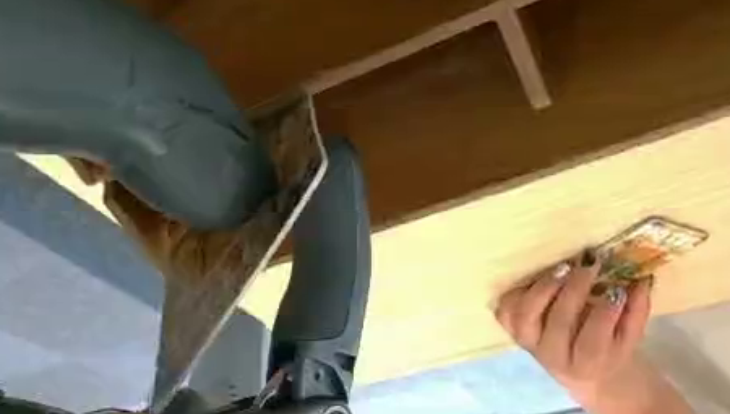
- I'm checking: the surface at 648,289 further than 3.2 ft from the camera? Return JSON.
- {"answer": false}
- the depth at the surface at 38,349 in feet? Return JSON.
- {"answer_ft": 7.4}
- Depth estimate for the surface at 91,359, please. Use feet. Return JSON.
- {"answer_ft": 7.7}
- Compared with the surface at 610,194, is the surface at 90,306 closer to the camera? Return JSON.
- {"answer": false}
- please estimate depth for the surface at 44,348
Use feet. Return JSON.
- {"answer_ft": 7.4}
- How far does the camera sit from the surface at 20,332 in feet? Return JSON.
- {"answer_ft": 7.0}
